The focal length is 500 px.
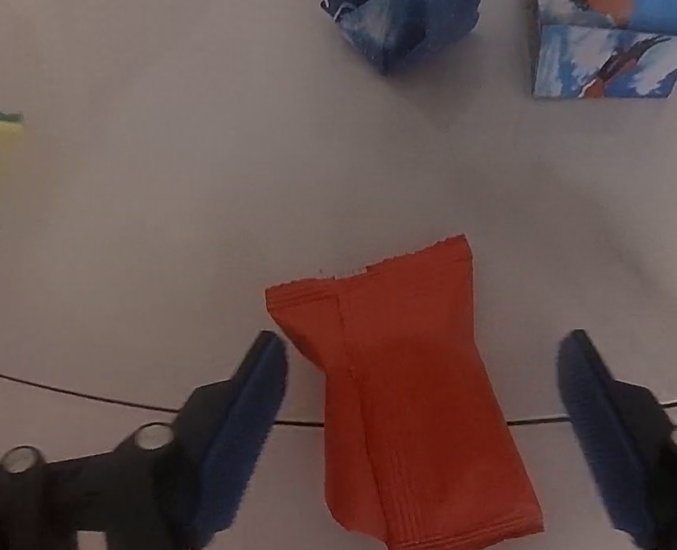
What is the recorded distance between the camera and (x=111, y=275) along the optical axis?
0.172 metres

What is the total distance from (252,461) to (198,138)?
0.408ft

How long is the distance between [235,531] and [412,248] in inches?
4.12

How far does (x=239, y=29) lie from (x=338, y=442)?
0.532 ft

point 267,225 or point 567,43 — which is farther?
point 267,225

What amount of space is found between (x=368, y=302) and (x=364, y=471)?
4.2 cm

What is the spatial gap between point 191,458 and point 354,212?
0.095 m

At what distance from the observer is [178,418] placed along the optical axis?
8.8 cm

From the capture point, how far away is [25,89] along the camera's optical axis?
0.725 feet

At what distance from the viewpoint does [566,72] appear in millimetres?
131

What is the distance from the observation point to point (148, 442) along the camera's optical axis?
0.264 ft

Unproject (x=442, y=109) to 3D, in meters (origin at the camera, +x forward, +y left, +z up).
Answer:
(0.153, -0.033, 0.054)

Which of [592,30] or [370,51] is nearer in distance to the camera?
[592,30]

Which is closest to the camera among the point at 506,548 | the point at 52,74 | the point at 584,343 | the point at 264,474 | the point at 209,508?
the point at 209,508

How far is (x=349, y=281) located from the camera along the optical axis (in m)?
0.130

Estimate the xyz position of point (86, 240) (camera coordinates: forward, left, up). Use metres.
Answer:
(0.179, 0.101, 0.011)

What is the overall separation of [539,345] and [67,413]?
6.57 inches

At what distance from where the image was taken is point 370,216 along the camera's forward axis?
0.150 meters

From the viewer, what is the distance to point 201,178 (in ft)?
0.559

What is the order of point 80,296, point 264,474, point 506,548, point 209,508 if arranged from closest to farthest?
1. point 209,508
2. point 506,548
3. point 264,474
4. point 80,296

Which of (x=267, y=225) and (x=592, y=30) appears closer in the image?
(x=592, y=30)

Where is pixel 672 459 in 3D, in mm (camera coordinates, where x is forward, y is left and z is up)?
(64, -53, -33)

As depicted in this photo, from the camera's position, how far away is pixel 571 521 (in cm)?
11.4
